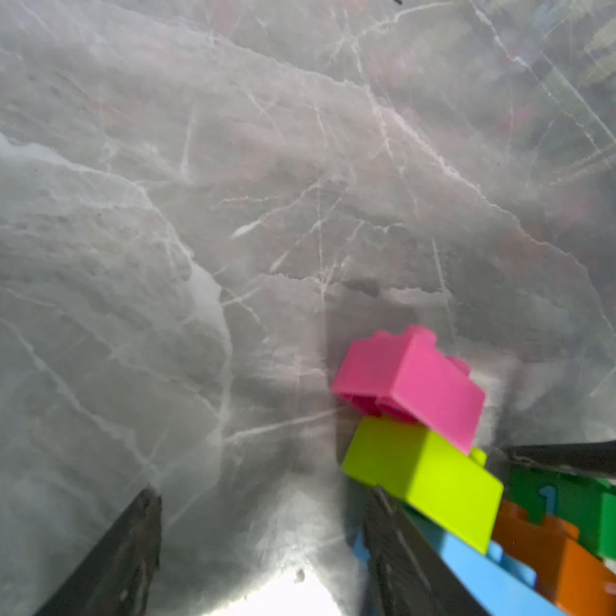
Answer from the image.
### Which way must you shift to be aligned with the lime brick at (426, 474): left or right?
Easy: right.

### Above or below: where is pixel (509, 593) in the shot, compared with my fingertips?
In the shot, pixel (509, 593) is below the fingertips.

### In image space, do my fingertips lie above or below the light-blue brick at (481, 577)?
The fingertips appear above the light-blue brick at (481, 577) in the camera image.

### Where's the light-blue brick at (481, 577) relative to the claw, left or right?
My answer: right.

